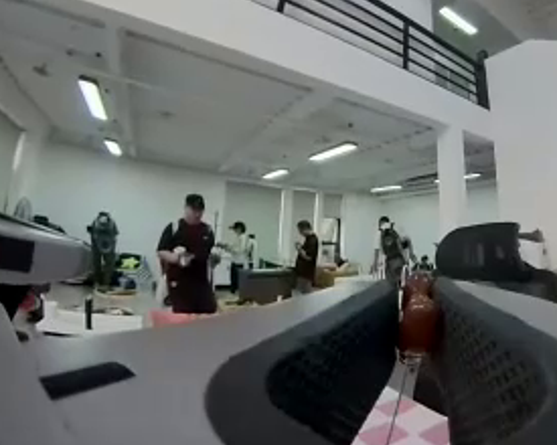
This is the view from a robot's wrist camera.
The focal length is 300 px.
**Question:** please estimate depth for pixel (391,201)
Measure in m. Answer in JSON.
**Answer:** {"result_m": 8.27}

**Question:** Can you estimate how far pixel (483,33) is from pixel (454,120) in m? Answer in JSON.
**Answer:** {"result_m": 3.89}

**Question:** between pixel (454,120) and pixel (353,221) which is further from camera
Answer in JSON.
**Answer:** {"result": "pixel (353,221)"}

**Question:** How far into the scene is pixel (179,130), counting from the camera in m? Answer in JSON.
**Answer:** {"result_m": 5.17}

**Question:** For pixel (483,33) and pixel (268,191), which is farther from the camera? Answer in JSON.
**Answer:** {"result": "pixel (268,191)"}

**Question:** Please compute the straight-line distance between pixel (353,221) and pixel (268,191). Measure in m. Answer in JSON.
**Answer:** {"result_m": 2.34}

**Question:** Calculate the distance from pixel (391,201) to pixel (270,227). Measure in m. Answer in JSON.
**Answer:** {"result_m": 3.34}

